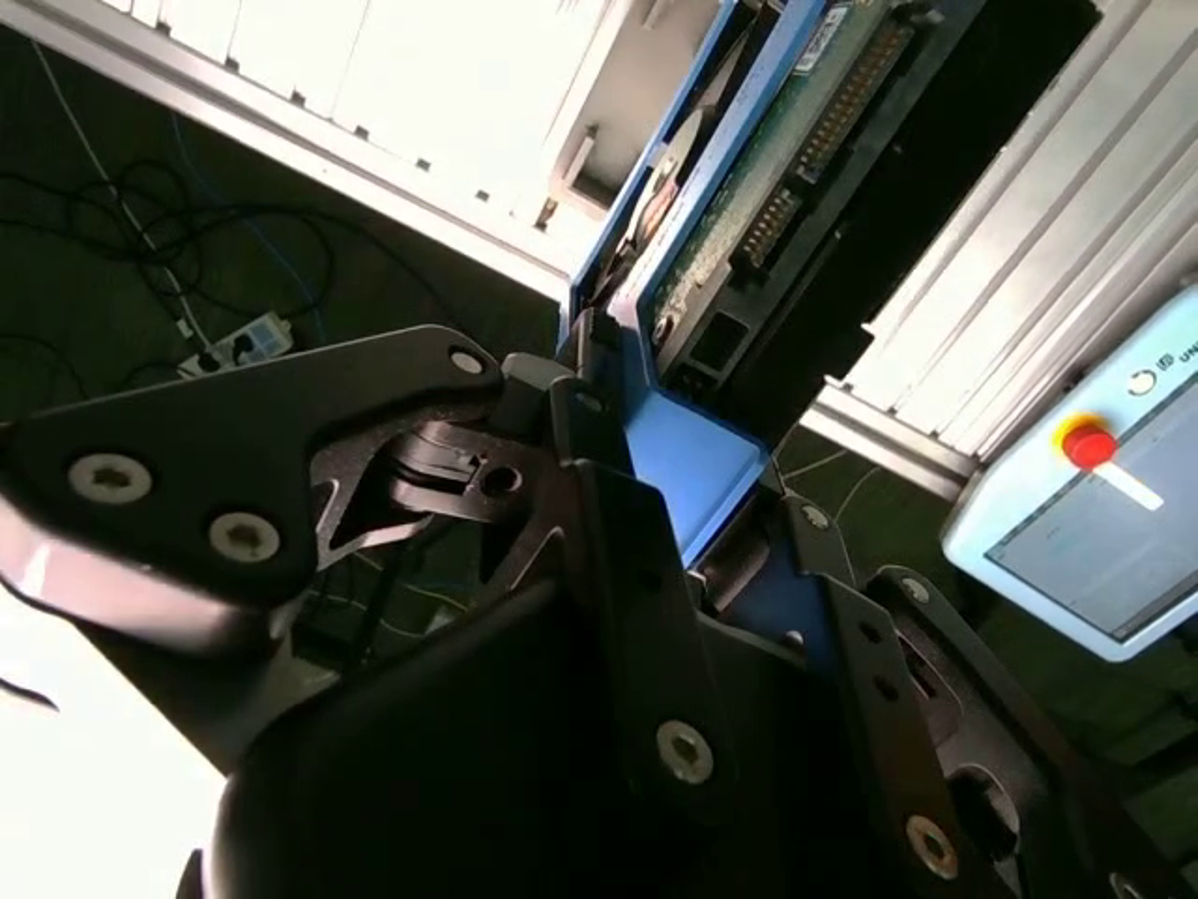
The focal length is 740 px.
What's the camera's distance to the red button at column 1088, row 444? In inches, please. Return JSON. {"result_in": 18.9}
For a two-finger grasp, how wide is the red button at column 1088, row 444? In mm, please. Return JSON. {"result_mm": 29}
